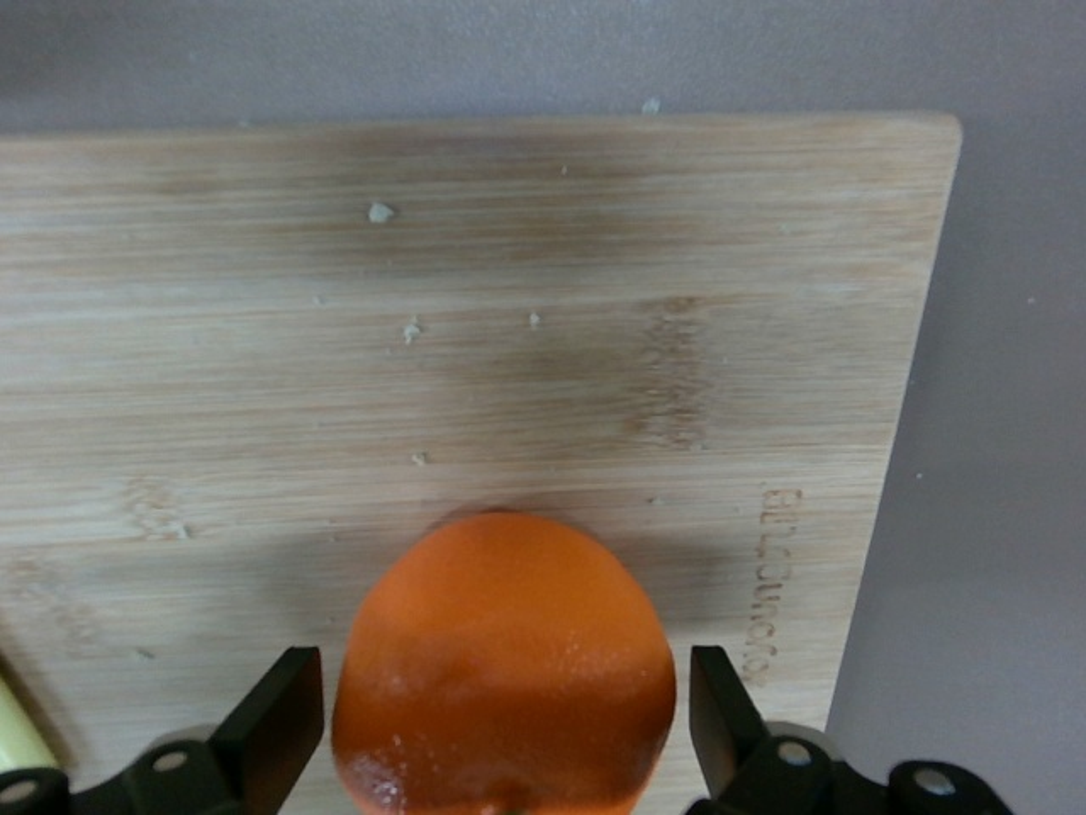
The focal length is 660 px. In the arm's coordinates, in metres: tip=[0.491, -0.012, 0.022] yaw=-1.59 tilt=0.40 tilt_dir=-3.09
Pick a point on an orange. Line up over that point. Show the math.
Orange: at (506, 680)
Going straight down, the gripper lands at: (508, 622)
Offset right in the image: about 0.002 m
Offset up in the image: about 0.033 m, ignoring height (the point only appears below the landing spot because of the viewpoint)
Image right, in the arm's axes = (cos(yaw), sin(yaw)) = (cos(-1.59), sin(-1.59)) = (-0.019, -1.000)
Image up, in the arm's axes = (-sin(yaw), cos(yaw)) = (1.000, -0.019)
Move = offset right * image right + offset up * image up = 0.002 * (-0.019, -1.000) + 0.033 * (1.000, -0.019) = (0.033, -0.003) m
Goal = tip + move = (0.491, -0.012) + (0.033, -0.003) = (0.524, -0.015) m
Distance to move = sqrt(0.033^2 + (-0.003)^2) = 0.033 m
Already lined up (within 0.02 m)? 0.033 >= 0.02, so no
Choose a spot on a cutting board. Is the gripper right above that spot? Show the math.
Cutting board: at (632, 330)
Going straight down, the gripper lands at: (508, 622)
Offset right in the image: about 0.030 m
Offset up in the image: about 0.082 m
Image right, in the arm's axes = (cos(yaw), sin(yaw)) = (cos(-1.59), sin(-1.59)) = (-0.019, -1.000)
Image up, in the arm's axes = (-sin(yaw), cos(yaw)) = (1.000, -0.019)
Move = offset right * image right + offset up * image up = 0.030 * (-0.019, -1.000) + 0.082 * (1.000, -0.019) = (0.081, -0.032) m
Goal = tip + move = (0.491, -0.012) + (0.081, -0.032) = (0.572, -0.044) m
Distance to move = sqrt(0.081^2 + (-0.032)^2) = 0.087 m
Lined up (within 0.02 m)? 0.087 >= 0.02, so no
